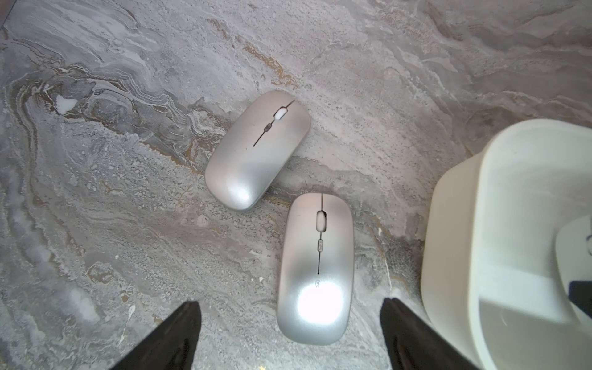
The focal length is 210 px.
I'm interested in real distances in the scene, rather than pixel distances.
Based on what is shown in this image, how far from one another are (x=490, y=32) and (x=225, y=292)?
1.193 feet

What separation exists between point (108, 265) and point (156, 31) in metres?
0.221

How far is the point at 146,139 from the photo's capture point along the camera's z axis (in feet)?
0.644

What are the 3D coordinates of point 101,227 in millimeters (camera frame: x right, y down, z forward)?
(-165, 31, 180)

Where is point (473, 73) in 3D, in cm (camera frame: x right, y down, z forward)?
(18.9, -11.2, 21.4)

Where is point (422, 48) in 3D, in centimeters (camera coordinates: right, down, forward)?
(13.9, -13.9, 21.9)

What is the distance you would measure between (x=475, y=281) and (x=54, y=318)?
299 millimetres

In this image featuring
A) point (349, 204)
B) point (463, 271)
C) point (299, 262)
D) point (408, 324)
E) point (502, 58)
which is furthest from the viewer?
point (502, 58)

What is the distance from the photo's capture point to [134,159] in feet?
0.632

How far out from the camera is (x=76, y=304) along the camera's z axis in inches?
6.62

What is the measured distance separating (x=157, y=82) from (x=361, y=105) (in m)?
0.205

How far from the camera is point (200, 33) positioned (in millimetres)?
220

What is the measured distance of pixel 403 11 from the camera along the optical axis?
8.96 inches

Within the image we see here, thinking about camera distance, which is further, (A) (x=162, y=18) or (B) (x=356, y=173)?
(A) (x=162, y=18)

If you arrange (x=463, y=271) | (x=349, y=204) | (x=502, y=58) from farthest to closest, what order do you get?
(x=502, y=58)
(x=349, y=204)
(x=463, y=271)

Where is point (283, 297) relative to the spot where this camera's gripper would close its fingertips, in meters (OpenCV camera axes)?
(-0.006, 0.025, 0.059)

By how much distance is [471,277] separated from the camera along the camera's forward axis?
11.2 cm

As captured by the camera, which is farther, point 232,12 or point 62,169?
point 232,12

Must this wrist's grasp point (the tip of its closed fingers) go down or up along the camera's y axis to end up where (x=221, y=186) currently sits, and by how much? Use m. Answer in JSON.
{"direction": "up", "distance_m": 0.053}

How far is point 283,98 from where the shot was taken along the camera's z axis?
18.8 cm

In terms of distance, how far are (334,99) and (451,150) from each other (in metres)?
0.121

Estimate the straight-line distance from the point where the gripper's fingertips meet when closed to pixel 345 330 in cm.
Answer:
9.0

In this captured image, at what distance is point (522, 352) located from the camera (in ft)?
0.540

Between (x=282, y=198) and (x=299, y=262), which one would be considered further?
(x=282, y=198)

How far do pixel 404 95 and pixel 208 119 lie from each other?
0.196m

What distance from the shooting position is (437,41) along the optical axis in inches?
8.71

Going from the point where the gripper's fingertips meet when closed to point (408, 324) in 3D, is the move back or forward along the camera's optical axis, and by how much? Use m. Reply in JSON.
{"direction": "back", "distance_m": 0.020}
